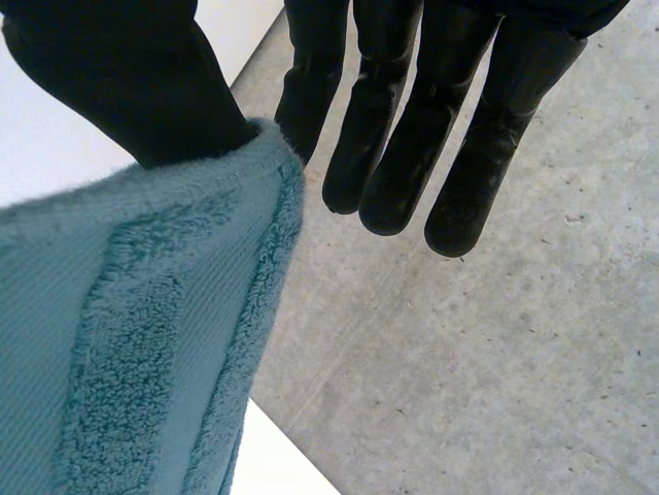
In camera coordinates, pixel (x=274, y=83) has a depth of 89.6 cm.
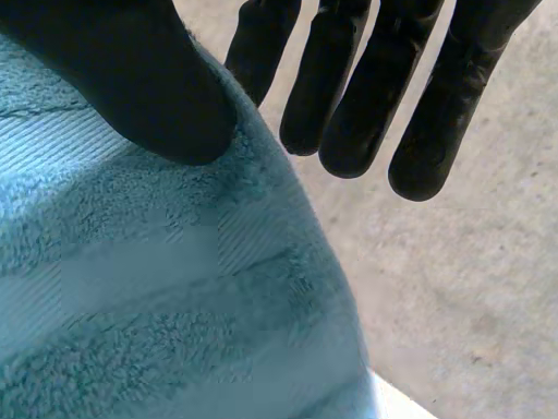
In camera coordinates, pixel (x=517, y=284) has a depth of 59.1 cm.
